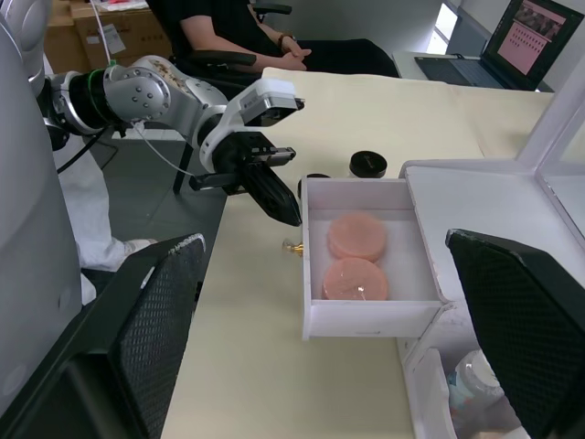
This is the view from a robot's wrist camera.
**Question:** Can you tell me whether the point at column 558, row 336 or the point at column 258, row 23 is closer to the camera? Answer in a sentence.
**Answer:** Between the point at column 558, row 336 and the point at column 258, row 23, the one more in the foreground is the point at column 558, row 336.

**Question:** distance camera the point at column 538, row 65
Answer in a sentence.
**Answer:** The camera is separated from the point at column 538, row 65 by 972 millimetres.

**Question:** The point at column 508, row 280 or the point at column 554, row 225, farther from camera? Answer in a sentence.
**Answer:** Comparing the point at column 508, row 280 with the point at column 554, row 225, the object at greater depth is the point at column 554, row 225.

